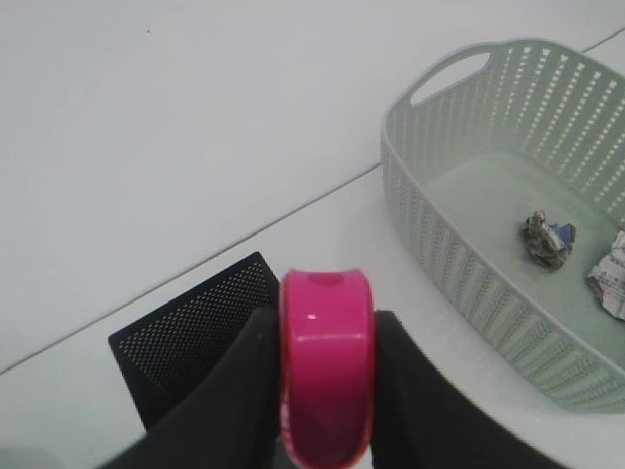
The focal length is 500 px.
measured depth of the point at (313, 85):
433 mm
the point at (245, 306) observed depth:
251 mm
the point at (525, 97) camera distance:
350 mm
